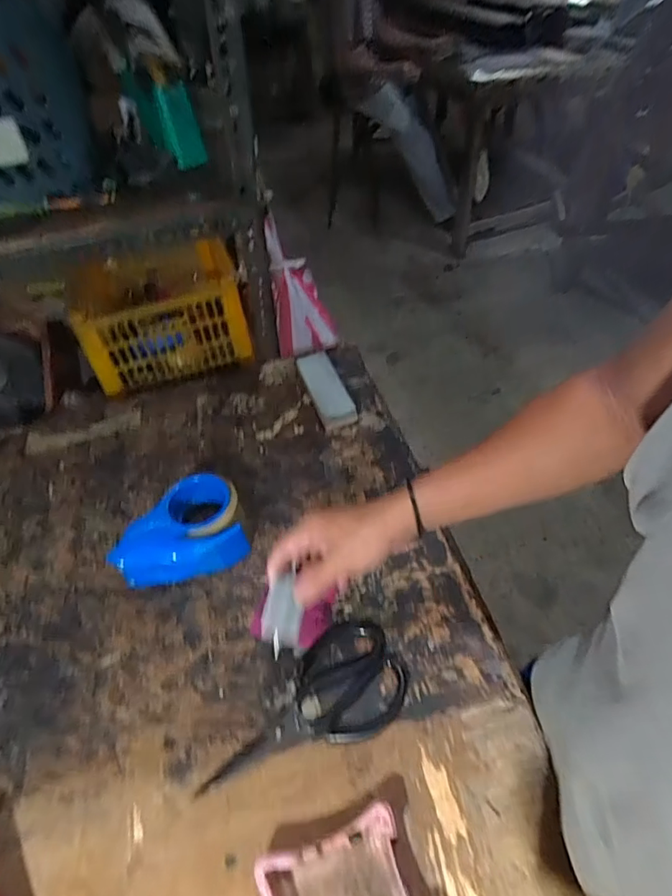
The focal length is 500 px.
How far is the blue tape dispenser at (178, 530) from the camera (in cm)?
62.6
